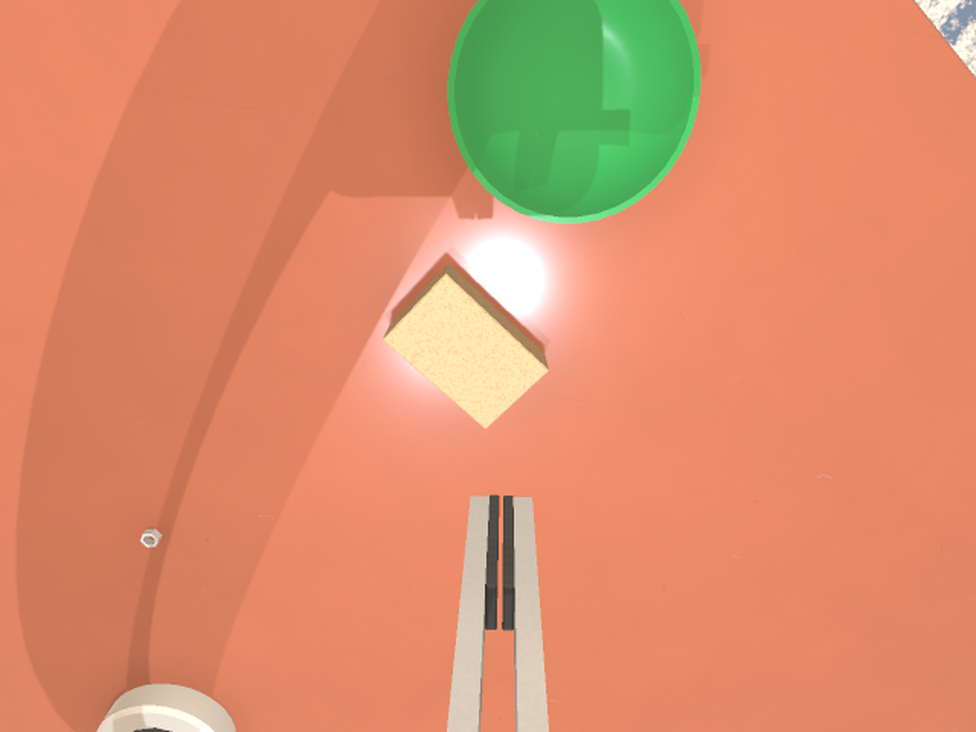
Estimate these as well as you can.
Input: hmm, the box seen at (x=467, y=346)... left of my hand or right?
Options: left | right
Output: left
Input: Would the box seen at (x=467, y=346) remain out ahead of the end effector after it moves 30 cm forward?
Options: Yes | No
Output: No
Input: Estimate how far from the lens the spot at (x=348, y=170) is.
Options: 30 cm | 65 cm | 14 cm
Output: 30 cm
Input: In which lateral direction, left or right, does the nut seen at (x=148, y=540) sit relative to the gripper?
Options: right | left
Output: left
Input: What is the two-direction offset between the gripper axis and the bowl seen at (x=574, y=101)?
Options: right by 3 cm / down by 10 cm | left by 3 cm / up by 10 cm | left by 3 cm / down by 10 cm | right by 3 cm / up by 10 cm
Output: right by 3 cm / up by 10 cm
Input: how far till the fingertips are even with the bowl seen at (x=574, y=101)
Options: 9 cm | 79 cm | 19 cm | 39 cm
Output: 19 cm
Input: Relative to my fingertips, how far to the side is the spot at (x=124, y=426)?
Options: left by 22 cm | right by 22 cm
Output: left by 22 cm
Input: Which way to the spot at (x=726, y=407) from the tool tip, left or right?
Options: right | left
Output: right
